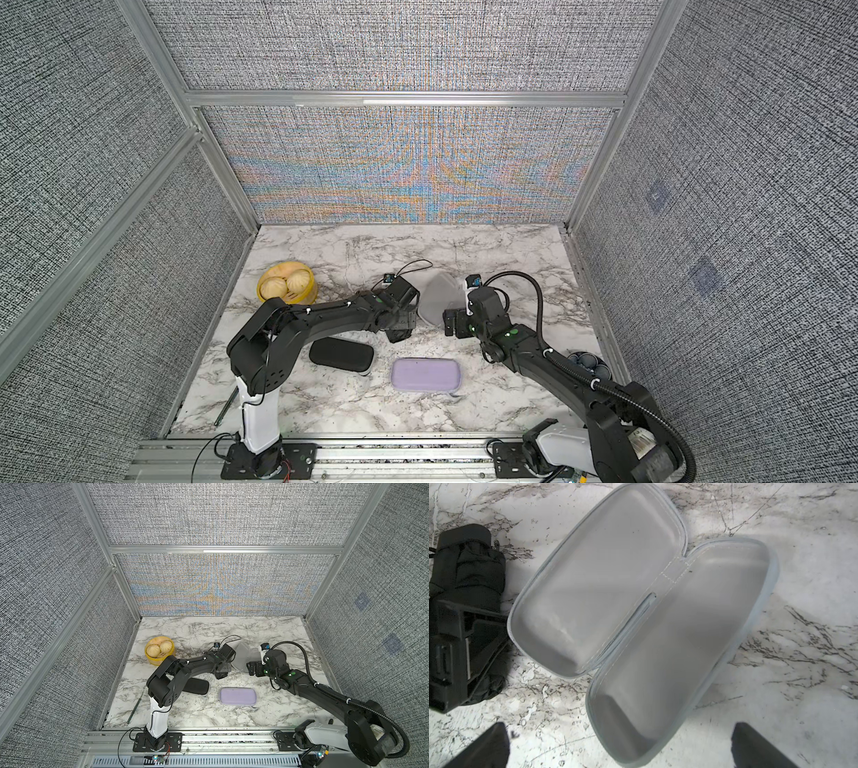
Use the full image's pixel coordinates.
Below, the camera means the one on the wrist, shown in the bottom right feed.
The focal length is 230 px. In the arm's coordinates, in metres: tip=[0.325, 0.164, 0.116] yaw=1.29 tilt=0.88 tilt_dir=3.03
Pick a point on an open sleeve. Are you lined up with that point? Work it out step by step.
Open sleeve: at (639, 606)
Spot straight below the gripper: (648, 724)
Error right in the picture ≈ -0.003 m
Error up in the picture ≈ 0.093 m
Picture right, in the arm's axes = (cos(yaw), sin(yaw)) = (cos(1.29), sin(1.29)) = (0.277, 0.961)
Picture up, in the arm's axes = (-sin(yaw), cos(yaw)) = (-0.961, 0.277)
Move = error right × picture right + error up × picture up = -0.003 × (0.277, 0.961) + 0.093 × (-0.961, 0.277) = (-0.090, 0.023) m
New position = tip + move = (0.325, 0.164) + (-0.090, 0.023) = (0.235, 0.187) m
Distance to move = √((-0.090)² + 0.023²) = 0.093 m
Lined up (within 0.02 m)? 0.093 ≥ 0.02, so no
